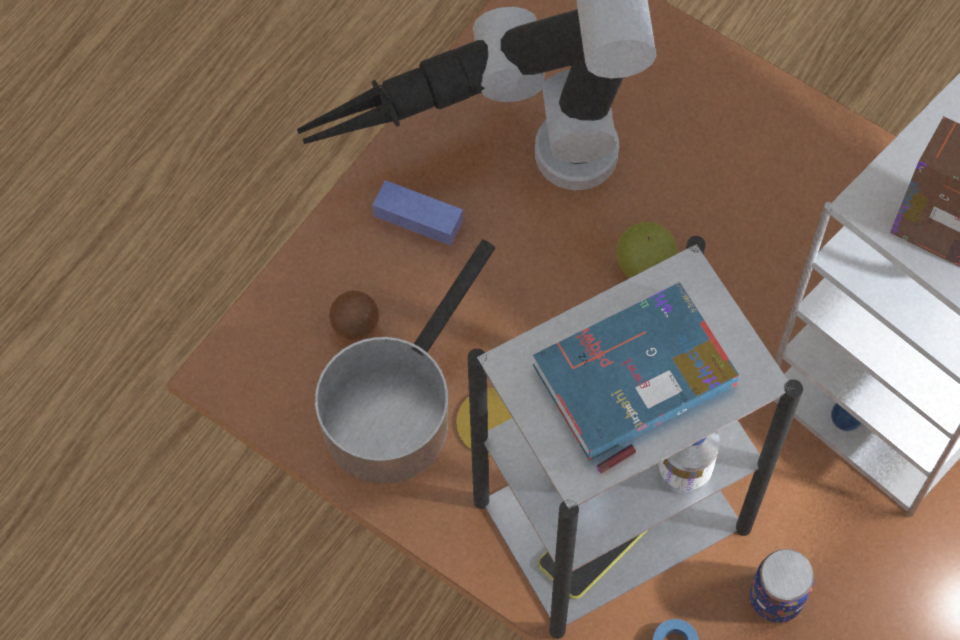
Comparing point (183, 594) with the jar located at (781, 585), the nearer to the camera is the jar located at (781, 585).
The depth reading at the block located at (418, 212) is 2.67 m.
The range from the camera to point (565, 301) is 2.65 m.
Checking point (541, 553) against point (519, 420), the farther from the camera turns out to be point (541, 553).
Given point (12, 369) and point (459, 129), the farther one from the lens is point (12, 369).
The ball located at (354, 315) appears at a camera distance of 2.57 m.
